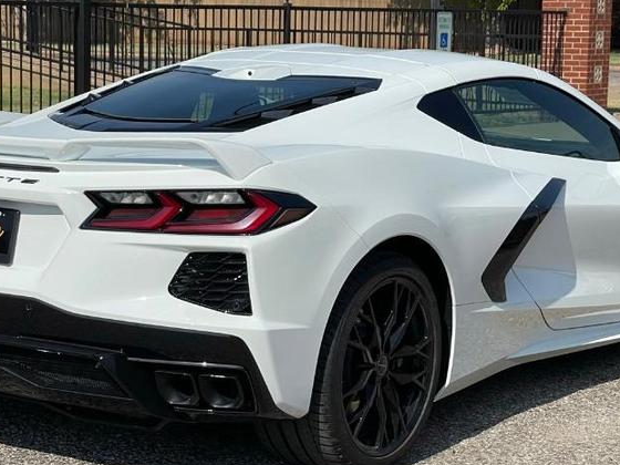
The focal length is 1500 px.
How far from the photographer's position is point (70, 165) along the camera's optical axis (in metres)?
4.77

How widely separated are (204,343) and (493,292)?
1.49 metres

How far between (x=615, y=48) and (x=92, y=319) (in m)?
59.2

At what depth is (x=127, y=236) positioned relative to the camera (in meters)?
4.65

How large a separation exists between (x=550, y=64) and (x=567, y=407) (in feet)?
52.7

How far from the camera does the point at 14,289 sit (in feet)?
15.6

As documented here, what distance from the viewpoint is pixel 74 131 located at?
5.44 meters

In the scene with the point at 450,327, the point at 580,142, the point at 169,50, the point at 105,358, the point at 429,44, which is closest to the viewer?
the point at 105,358

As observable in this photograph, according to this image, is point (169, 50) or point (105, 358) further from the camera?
point (169, 50)

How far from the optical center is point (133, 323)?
465cm

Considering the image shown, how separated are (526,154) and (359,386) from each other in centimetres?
150

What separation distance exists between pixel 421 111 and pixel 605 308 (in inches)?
52.4

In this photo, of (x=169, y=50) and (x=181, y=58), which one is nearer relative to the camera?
(x=181, y=58)

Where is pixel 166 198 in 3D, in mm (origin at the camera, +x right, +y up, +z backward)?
(-444, 104, -4651)

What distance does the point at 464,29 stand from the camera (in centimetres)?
2037

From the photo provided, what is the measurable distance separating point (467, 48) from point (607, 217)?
47.3 feet

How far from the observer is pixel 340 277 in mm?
4836

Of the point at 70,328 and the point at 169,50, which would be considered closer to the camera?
the point at 70,328

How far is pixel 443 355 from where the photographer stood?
217 inches

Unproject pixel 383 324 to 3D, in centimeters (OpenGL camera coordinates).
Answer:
(25, -32, -515)

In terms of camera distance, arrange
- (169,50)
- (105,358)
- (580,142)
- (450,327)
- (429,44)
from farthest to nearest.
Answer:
1. (169,50)
2. (429,44)
3. (580,142)
4. (450,327)
5. (105,358)

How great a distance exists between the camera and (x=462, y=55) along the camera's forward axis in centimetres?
651

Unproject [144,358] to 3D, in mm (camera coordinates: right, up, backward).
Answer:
(-515, -391, -4659)
